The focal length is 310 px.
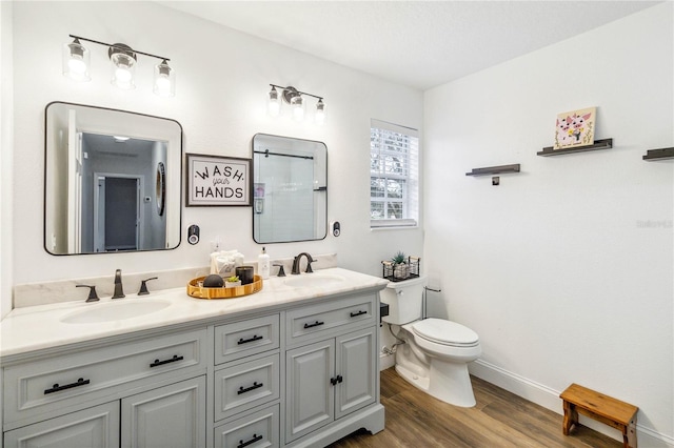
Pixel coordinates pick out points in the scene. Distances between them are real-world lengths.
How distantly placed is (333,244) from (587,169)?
1.77 meters

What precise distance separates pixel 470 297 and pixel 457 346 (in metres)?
0.65

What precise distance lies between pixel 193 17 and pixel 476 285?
278 centimetres

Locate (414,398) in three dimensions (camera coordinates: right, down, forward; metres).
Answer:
(0.57, 1.28, 2.28)

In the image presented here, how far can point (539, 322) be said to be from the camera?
2234 mm

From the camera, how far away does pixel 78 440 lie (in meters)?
1.10

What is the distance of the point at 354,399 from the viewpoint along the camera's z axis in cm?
184

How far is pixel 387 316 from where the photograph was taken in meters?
2.41

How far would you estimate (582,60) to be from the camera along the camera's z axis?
78.7 inches

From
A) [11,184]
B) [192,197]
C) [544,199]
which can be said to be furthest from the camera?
[544,199]

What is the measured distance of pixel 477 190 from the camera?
261 cm

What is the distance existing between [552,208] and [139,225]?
2.61m

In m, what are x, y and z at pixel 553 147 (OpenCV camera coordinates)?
(1.47, -0.52, 2.10)

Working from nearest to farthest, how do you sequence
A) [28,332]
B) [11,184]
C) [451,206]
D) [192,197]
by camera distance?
1. [28,332]
2. [11,184]
3. [192,197]
4. [451,206]

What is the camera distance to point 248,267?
1.74 m

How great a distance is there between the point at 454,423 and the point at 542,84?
2.39m

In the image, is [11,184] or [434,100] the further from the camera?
[434,100]

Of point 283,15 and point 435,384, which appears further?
point 435,384

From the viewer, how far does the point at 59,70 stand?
1471 mm

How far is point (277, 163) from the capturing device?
6.95ft

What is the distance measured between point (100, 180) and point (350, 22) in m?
1.65

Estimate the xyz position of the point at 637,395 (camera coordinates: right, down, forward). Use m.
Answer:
(1.76, 1.01, 1.81)
